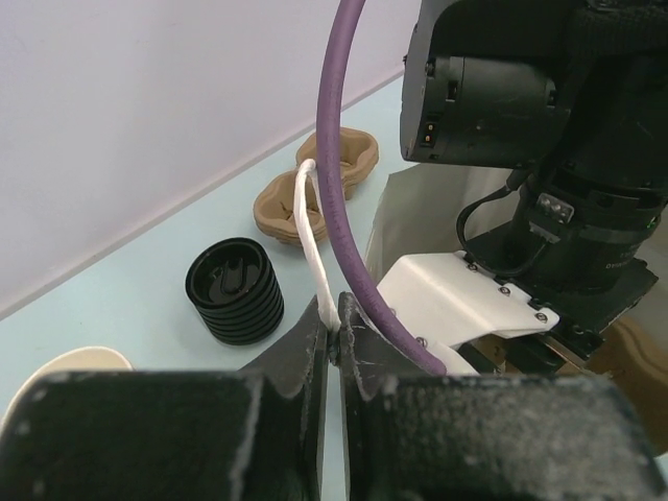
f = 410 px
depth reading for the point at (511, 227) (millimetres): 208
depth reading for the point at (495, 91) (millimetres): 141
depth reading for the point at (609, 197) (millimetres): 164
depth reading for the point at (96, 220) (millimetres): 561
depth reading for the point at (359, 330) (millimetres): 104
